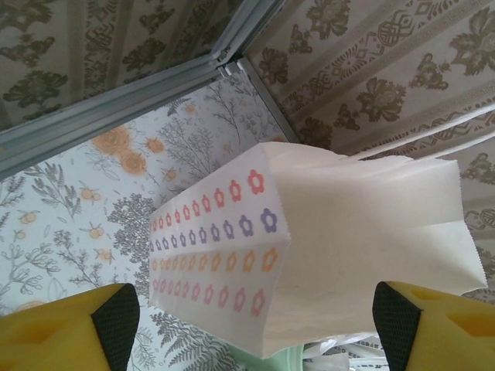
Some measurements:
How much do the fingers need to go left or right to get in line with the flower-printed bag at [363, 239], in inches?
right 3.2
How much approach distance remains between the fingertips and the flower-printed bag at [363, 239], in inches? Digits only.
4.4
